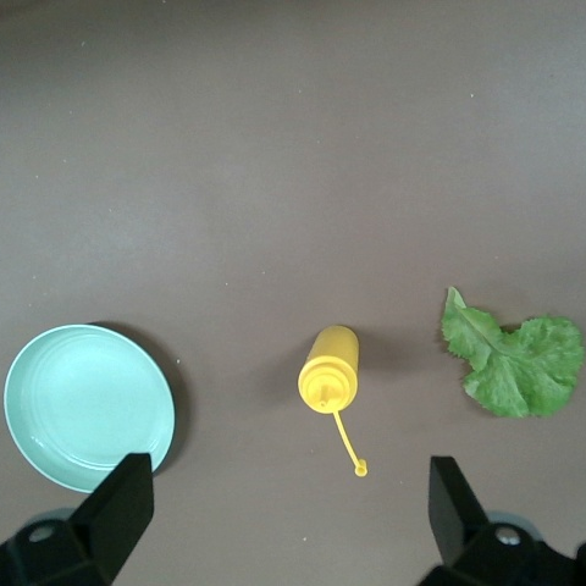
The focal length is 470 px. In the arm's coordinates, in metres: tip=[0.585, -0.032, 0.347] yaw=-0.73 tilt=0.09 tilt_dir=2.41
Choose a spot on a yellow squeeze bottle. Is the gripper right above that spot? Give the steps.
Yellow squeeze bottle: pixel (330, 371)
Spot straight below the gripper: (344, 312)
Error right in the picture ≈ -0.004 m
Error up in the picture ≈ -0.024 m
Picture right, in the arm's axes = (cos(yaw), sin(yaw)) = (cos(-0.73), sin(-0.73)) = (0.745, -0.667)
Picture up, in the arm's axes = (-sin(yaw), cos(yaw)) = (0.667, 0.745)
Move = error right × picture right + error up × picture up = -0.004 × (0.745, -0.667) + (-0.024) × (0.667, 0.745) = (-0.019, -0.015) m
Target = tip + move = (0.585, -0.032) + (-0.019, -0.015) = (0.566, -0.047) m
Length of the move = √((-0.019)² + (-0.015)²) = 0.024 m
Lined up (within 0.02 m)? 0.024 ≥ 0.02, so no
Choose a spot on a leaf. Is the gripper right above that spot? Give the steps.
Leaf: pixel (525, 369)
Spot straight below the gripper: (344, 312)
Error right in the picture ≈ 0.191 m
Error up in the picture ≈ -0.059 m
Picture right, in the arm's axes = (cos(yaw), sin(yaw)) = (cos(-0.73), sin(-0.73)) = (0.745, -0.667)
Picture up, in the arm's axes = (-sin(yaw), cos(yaw)) = (0.667, 0.745)
Move = error right × picture right + error up × picture up = 0.191 × (0.745, -0.667) + (-0.059) × (0.667, 0.745) = (0.103, -0.171) m
Target = tip + move = (0.585, -0.032) + (0.103, -0.171) = (0.688, -0.203) m
Length of the move = √(0.103² + (-0.171)²) = 0.200 m
Lined up (within 0.02 m)? 0.200 ≥ 0.02, so no
